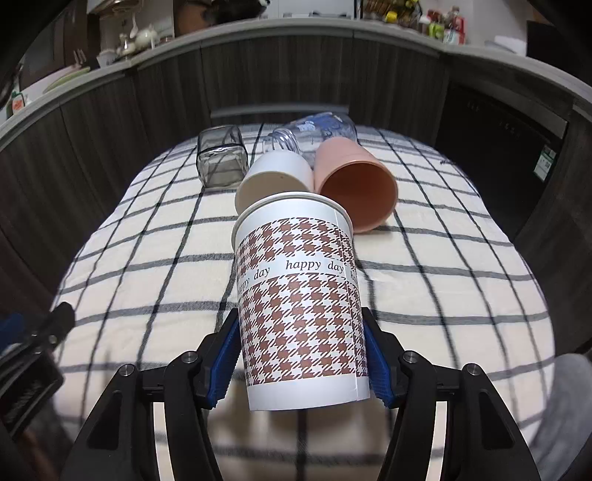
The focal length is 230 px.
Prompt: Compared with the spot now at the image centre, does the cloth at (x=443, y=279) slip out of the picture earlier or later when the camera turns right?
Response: later

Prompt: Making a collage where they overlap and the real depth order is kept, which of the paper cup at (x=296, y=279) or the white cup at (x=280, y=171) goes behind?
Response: the white cup

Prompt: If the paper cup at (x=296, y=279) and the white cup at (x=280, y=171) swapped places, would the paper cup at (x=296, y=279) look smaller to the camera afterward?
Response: yes

